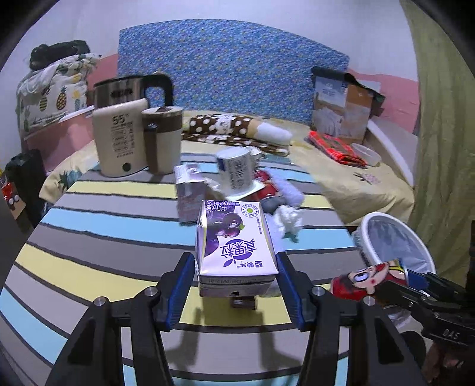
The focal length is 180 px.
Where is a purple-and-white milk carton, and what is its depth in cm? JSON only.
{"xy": [234, 255], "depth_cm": 11.2}
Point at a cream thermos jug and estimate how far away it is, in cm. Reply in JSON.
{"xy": [119, 98], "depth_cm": 25.6}
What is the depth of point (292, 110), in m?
1.31
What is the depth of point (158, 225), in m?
0.25
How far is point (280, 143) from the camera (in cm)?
72.1
